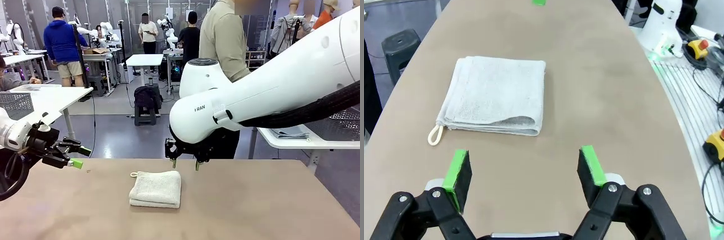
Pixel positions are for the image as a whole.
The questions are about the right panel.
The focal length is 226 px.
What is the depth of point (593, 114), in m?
0.400
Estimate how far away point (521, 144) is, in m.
0.354
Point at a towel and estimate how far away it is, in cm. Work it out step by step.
Position in the image: (496, 93)
Edges: (444, 100), (542, 105)
Span in the image = √((542 − 444)² + (105 − 100)²) = 98 px
Physical span ≈ 18.1 cm
Depth = focal length × physical span / span in the image = 226 × 18.1 / 98 = 41.7 cm
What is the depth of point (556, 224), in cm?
26.8
